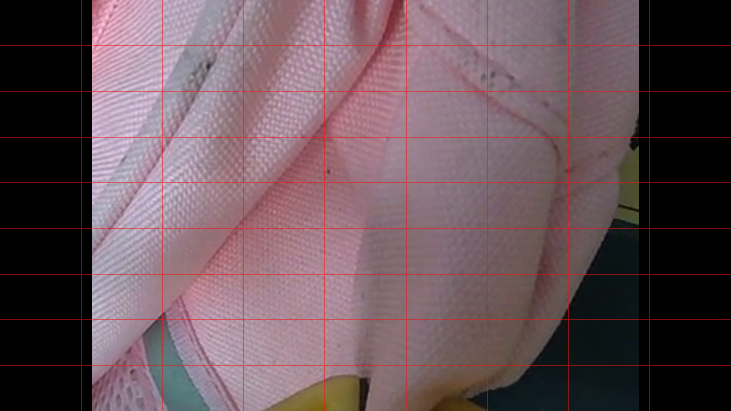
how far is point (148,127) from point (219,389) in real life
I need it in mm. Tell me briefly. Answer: The straight-line distance between point (219,389) and point (148,127) is 49 mm.
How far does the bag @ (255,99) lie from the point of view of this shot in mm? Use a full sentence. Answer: In camera coordinates, the bag @ (255,99) has a depth of 93 mm.
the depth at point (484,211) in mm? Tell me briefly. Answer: Along the camera's viewing axis, point (484,211) is 77 mm out.
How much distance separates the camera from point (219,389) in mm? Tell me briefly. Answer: The picture puts point (219,389) at a depth of 117 mm.
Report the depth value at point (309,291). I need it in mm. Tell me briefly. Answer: The camera is separated from point (309,291) by 106 mm.
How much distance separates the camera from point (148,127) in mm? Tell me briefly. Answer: Point (148,127) has a depth from the camera of 100 mm.
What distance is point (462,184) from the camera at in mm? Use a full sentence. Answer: The distance between the camera and point (462,184) comes out to 77 mm.
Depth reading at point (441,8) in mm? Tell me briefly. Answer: The scene depth at point (441,8) is 79 mm.
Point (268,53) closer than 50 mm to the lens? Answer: no
